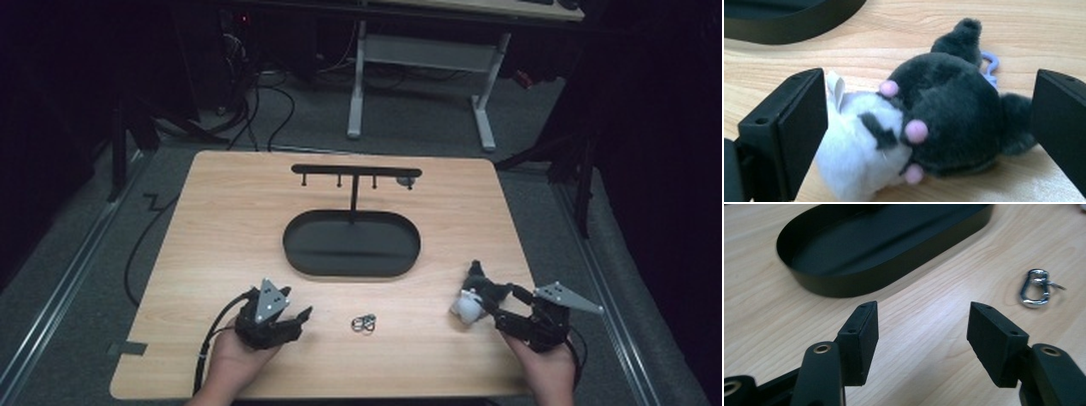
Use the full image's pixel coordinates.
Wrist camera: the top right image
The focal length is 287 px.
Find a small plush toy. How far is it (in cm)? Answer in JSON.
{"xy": [922, 121], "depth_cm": 13.9}
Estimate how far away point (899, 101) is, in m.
0.151
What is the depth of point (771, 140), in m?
0.065
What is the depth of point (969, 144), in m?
0.141
